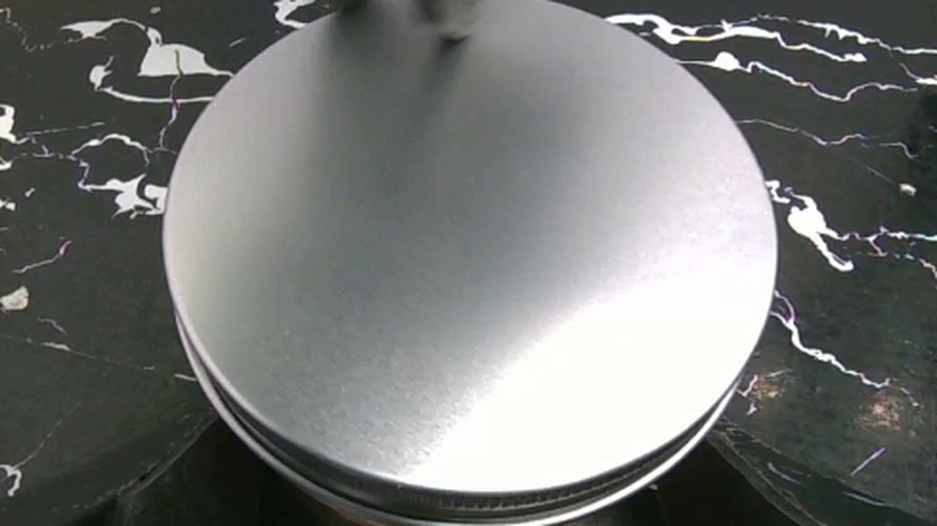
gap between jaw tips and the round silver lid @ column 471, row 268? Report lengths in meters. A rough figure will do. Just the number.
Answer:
0.06
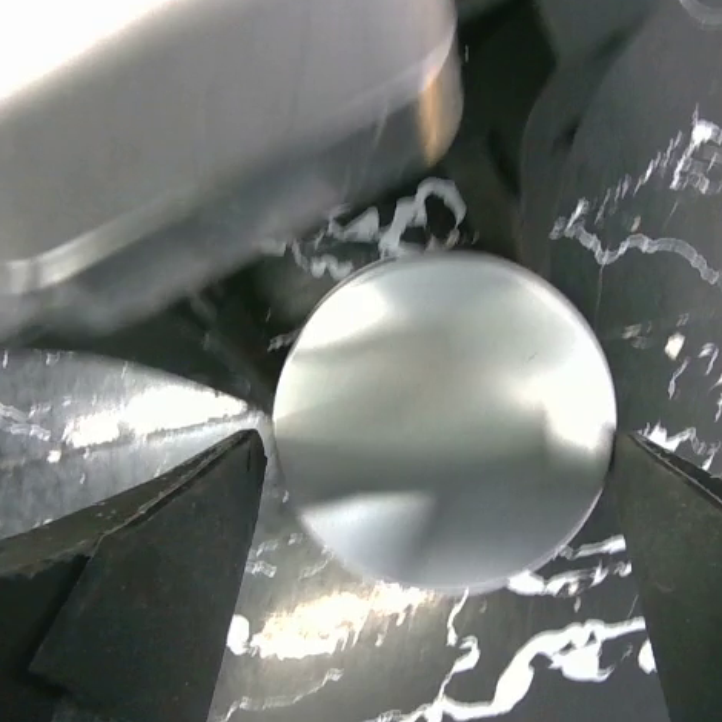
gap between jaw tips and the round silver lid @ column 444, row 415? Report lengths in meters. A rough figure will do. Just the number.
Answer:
0.01
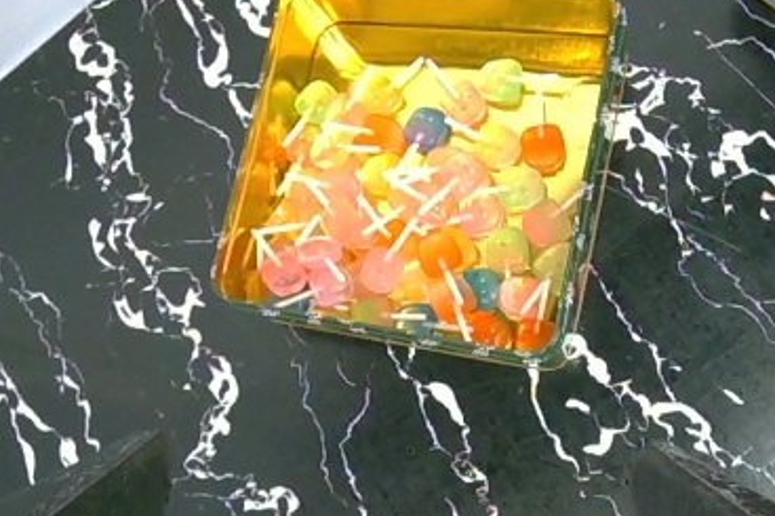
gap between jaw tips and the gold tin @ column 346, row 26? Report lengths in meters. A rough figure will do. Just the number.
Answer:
0.34
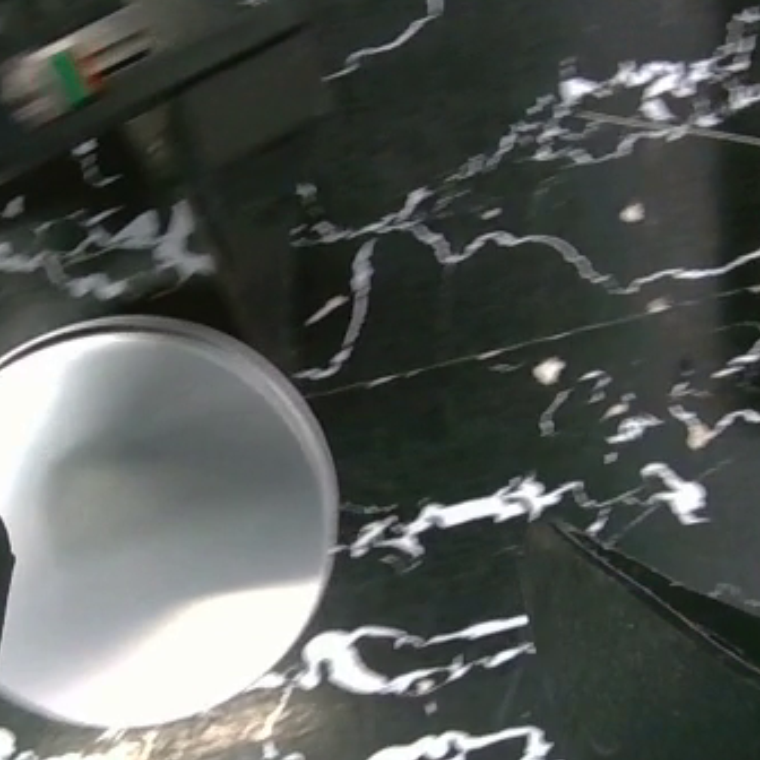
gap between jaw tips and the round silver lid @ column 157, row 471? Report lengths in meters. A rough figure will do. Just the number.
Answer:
0.03
